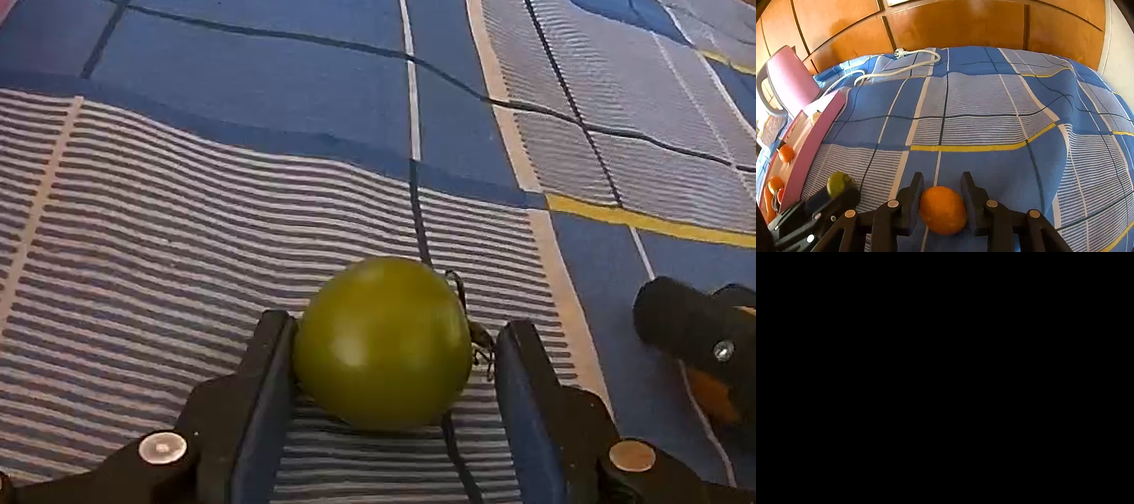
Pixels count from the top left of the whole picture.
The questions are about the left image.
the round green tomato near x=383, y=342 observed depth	0.102 m
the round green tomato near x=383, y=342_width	0.032 m
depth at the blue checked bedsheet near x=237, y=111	0.166 m
